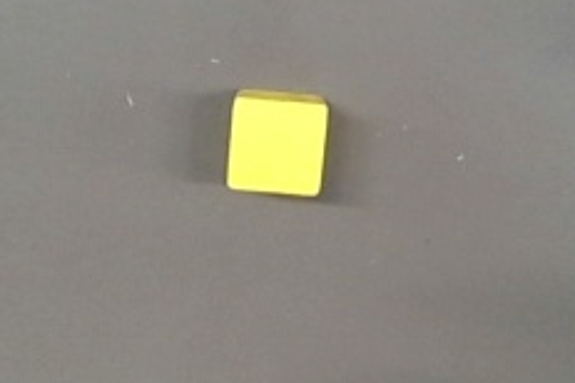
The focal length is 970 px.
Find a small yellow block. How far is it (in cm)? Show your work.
Position in the image: (277, 125)
Opposite edges: (273, 193), (282, 92)
Span in the image = √((282 − 273)² + (193 − 92)²) = 101 px
Actual span ≈ 5.4 cm
Distance = focal length × actual span / span in the image = 970 × 5.4 / 101 = 51.9 cm
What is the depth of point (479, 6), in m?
0.541
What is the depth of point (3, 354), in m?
0.588
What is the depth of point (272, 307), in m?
0.575
